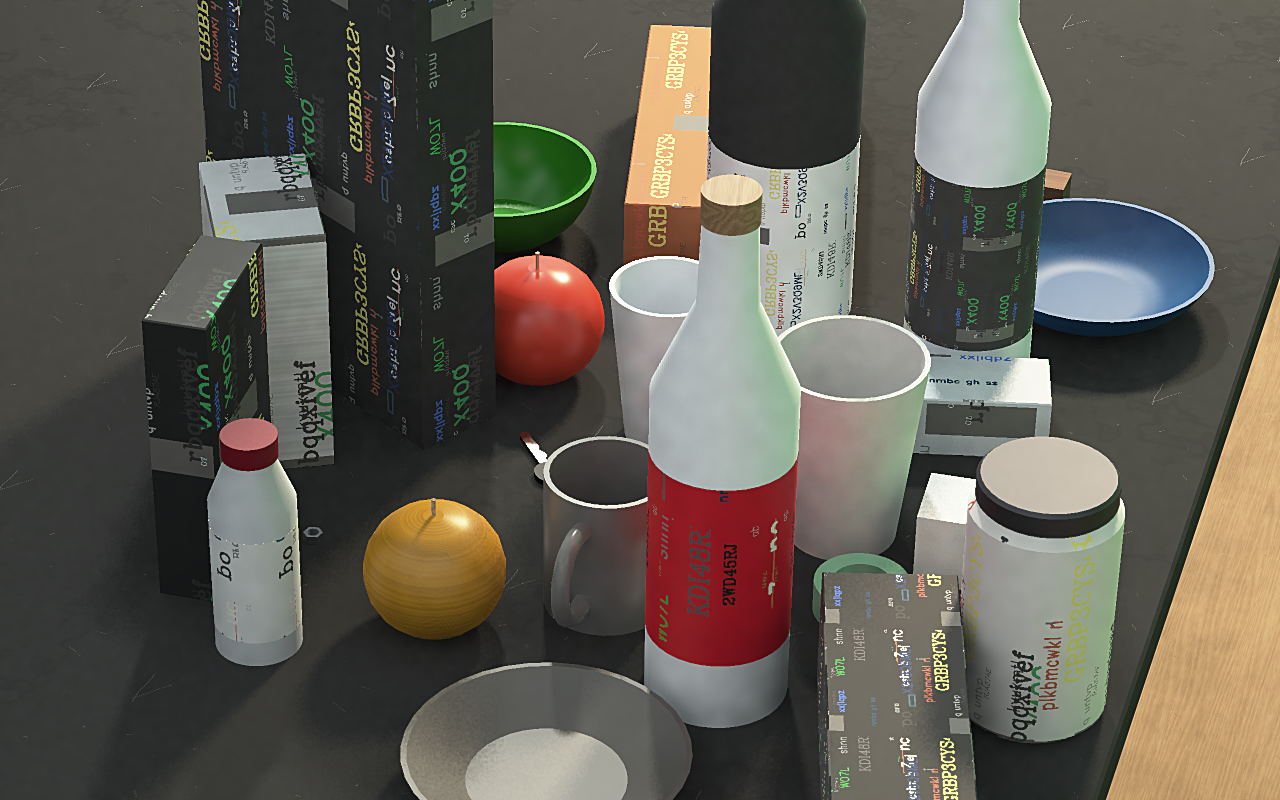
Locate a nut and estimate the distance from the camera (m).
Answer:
[313,535], 2.086 m

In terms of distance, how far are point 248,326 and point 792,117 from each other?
1.100ft

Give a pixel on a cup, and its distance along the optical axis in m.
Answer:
(854, 429), 2.012 m

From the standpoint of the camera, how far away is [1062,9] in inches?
103.78

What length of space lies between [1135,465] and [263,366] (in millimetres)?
508

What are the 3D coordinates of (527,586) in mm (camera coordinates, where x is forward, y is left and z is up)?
(2049, 62, -102)

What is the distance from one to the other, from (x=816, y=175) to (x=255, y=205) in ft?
1.047

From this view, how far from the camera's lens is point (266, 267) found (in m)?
2.065

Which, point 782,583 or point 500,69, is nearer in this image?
point 782,583

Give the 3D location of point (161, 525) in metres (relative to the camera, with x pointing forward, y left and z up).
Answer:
(2.012, 0.258, -0.068)

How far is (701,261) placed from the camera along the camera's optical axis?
6.004ft

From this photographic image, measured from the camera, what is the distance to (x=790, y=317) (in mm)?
2181

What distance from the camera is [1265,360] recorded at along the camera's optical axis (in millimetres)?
3706

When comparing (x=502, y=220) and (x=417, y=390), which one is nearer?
(x=417, y=390)

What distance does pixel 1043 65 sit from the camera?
2565 millimetres

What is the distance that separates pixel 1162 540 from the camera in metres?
2.095

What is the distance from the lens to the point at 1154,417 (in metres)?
2.200

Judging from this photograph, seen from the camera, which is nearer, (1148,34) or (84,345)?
(84,345)

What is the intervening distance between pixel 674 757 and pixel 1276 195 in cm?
72.7
